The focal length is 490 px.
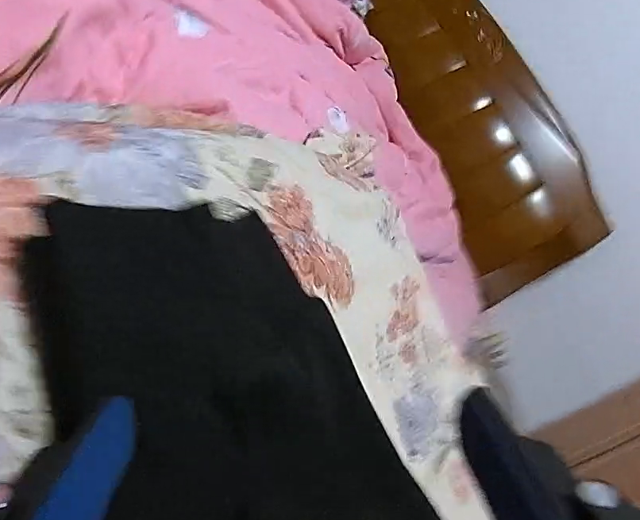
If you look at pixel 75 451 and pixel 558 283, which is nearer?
pixel 75 451

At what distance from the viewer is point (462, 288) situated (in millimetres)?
1410

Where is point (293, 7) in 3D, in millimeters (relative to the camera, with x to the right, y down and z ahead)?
(-51, -541, 953)

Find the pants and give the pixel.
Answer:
[221, 367]

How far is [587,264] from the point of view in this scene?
176.0cm

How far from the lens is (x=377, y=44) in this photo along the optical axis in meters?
1.479

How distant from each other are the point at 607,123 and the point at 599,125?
0.121ft

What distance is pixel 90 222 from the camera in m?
0.154

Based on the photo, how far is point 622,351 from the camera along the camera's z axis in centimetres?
173.2

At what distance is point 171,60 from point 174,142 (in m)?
0.230

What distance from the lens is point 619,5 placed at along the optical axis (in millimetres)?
1546

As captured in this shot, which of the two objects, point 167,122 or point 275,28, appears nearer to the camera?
point 167,122

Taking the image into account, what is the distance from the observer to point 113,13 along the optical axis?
34.6cm

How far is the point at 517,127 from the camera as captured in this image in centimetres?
168.4

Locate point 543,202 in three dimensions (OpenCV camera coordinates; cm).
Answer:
(82.8, -21.7, 167.8)

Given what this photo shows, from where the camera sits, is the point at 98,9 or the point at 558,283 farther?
the point at 558,283

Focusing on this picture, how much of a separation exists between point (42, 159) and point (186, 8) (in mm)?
442

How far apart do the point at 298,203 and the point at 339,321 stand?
93 mm
